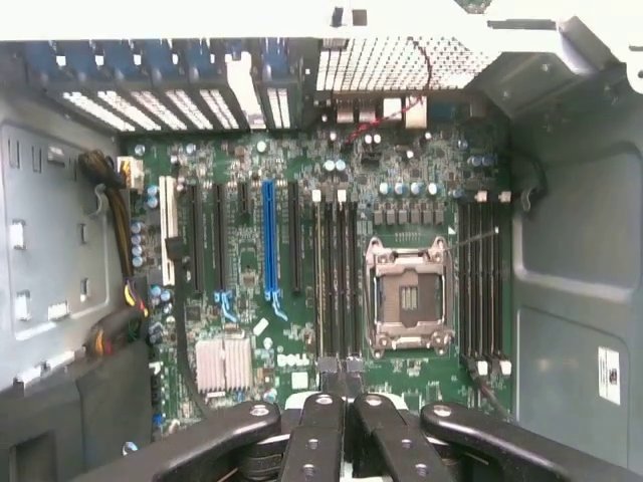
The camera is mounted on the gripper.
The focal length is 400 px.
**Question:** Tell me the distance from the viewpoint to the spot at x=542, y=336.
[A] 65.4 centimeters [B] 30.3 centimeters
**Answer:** B

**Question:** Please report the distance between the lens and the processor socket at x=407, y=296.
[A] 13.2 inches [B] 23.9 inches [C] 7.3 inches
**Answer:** A

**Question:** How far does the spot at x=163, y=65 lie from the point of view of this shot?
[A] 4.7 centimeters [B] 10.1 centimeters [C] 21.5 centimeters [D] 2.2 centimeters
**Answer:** C

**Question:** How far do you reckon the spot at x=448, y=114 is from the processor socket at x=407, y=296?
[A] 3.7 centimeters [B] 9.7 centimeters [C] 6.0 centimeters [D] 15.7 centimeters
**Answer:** D

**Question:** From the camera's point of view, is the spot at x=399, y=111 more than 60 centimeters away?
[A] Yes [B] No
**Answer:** B

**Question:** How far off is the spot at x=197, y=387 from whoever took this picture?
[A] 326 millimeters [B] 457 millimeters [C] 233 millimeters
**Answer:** A

